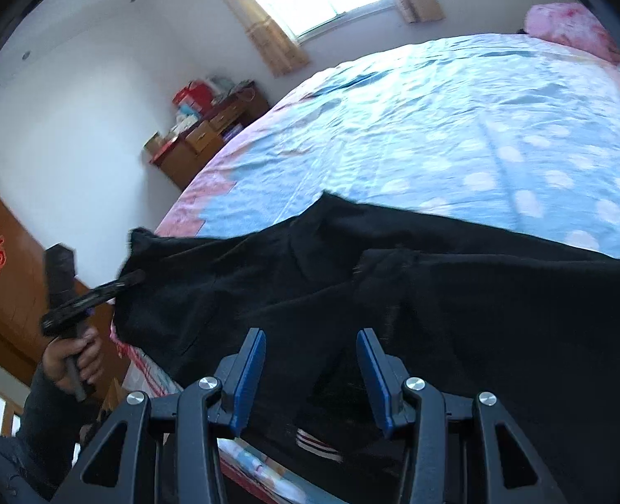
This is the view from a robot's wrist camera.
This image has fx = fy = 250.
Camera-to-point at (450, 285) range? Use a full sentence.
The range from the camera to the point at (450, 285) is 13.4cm.
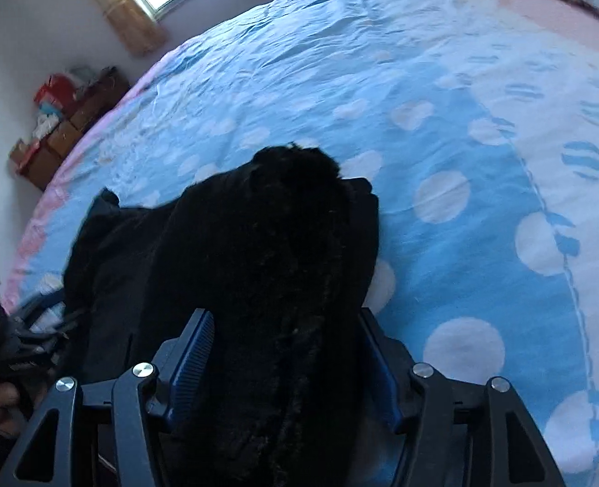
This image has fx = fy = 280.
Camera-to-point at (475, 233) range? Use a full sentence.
The range from the camera to the point at (475, 233) is 10.1cm.
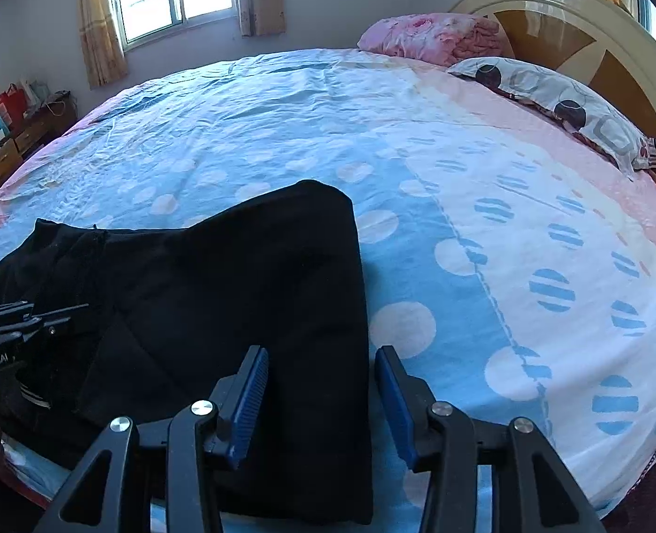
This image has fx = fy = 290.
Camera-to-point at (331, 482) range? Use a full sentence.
The range from the camera to the point at (331, 482) is 8.3cm.
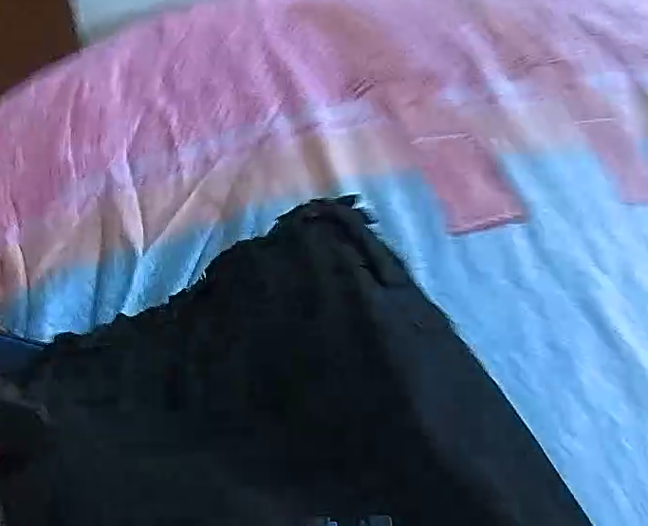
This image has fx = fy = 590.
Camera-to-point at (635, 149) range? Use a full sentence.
The range from the camera to the point at (635, 149) is 34.5cm.
